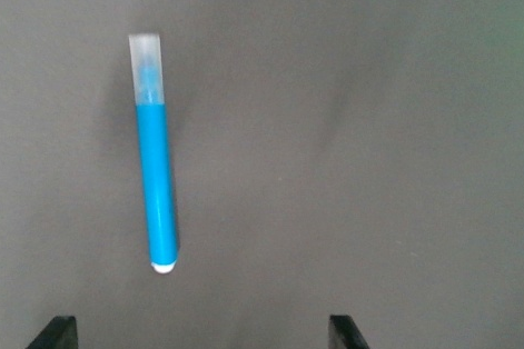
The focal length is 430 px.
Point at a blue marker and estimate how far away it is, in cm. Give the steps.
Position in the image: (145, 45)
Edge pixels: (144, 35), (164, 273)
Apparent span = √((164 − 144)² + (273 − 35)²) = 239 px
Real span ≈ 13.6 cm
Depth = focal length × real span ÷ apparent span = 430 × 13.6 ÷ 239 = 24.5 cm
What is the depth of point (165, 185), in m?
0.240
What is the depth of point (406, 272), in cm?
33.7
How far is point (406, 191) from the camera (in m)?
0.315
